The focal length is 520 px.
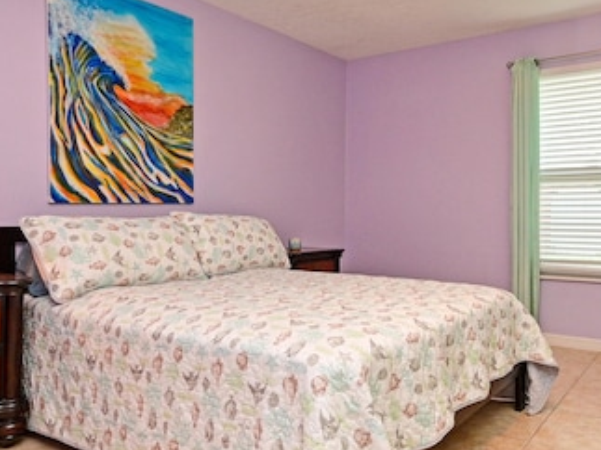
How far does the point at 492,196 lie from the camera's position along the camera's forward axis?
4020 millimetres

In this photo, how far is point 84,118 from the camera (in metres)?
3.08

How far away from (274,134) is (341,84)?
3.55ft

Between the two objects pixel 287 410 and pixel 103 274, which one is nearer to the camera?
pixel 287 410

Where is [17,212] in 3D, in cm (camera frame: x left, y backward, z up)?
(141, -288, 7)

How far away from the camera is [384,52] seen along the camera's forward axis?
15.2 feet

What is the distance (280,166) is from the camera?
168 inches

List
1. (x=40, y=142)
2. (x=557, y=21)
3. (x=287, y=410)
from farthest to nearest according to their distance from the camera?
(x=557, y=21), (x=40, y=142), (x=287, y=410)

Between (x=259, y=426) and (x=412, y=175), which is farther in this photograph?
(x=412, y=175)

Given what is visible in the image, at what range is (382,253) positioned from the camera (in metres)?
4.75

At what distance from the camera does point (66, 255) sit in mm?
2510

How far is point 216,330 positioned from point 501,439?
55.4 inches

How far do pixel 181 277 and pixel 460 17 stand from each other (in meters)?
2.70

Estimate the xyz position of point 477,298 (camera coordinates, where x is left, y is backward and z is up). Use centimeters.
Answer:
(-81, -226, -33)

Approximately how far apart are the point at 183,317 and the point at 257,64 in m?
2.62

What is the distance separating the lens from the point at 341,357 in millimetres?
1467

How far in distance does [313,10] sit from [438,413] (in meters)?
2.94

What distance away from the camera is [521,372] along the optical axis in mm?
2532

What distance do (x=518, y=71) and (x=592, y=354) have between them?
2.17 m

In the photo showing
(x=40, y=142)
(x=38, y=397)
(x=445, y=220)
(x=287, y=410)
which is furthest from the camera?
(x=445, y=220)

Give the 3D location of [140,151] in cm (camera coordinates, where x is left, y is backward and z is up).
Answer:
(94, -331, 46)

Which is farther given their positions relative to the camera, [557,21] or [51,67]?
[557,21]

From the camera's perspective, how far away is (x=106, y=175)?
3178 mm
